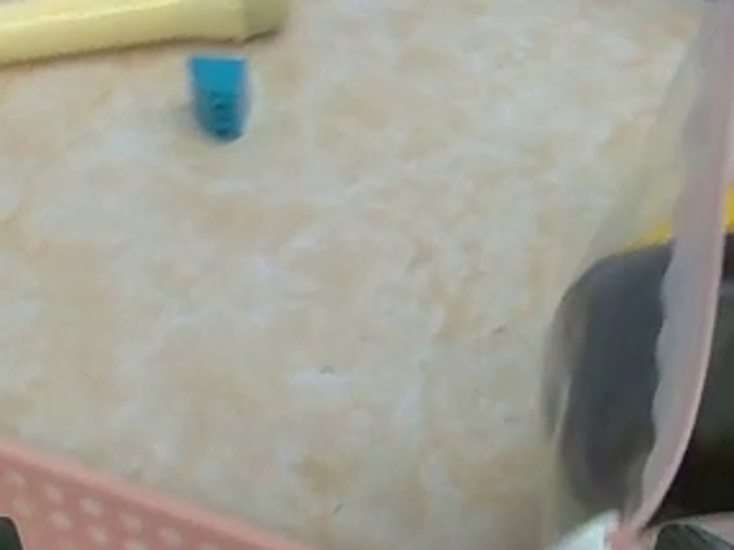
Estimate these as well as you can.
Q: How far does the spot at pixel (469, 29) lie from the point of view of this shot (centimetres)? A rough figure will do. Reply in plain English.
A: From where the picture was taken, the spot at pixel (469, 29) is about 68 centimetres away.
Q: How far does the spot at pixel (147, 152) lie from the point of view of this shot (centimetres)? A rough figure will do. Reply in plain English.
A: From where the picture was taken, the spot at pixel (147, 152) is about 60 centimetres away.
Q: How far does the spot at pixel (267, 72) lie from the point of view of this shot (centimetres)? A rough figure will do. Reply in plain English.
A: From where the picture was taken, the spot at pixel (267, 72) is about 65 centimetres away.
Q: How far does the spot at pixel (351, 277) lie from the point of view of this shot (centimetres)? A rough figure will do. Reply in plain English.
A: From where the picture was taken, the spot at pixel (351, 277) is about 54 centimetres away.
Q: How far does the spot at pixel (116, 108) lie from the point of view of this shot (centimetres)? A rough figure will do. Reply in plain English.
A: From where the picture was taken, the spot at pixel (116, 108) is about 62 centimetres away.
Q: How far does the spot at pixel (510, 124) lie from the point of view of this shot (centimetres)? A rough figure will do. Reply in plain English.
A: From where the picture was taken, the spot at pixel (510, 124) is about 62 centimetres away.
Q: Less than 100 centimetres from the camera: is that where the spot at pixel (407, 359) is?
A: yes
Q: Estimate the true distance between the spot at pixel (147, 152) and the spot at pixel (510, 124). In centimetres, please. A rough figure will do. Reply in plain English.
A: The segment joining the spot at pixel (147, 152) and the spot at pixel (510, 124) has a length of 20 centimetres.
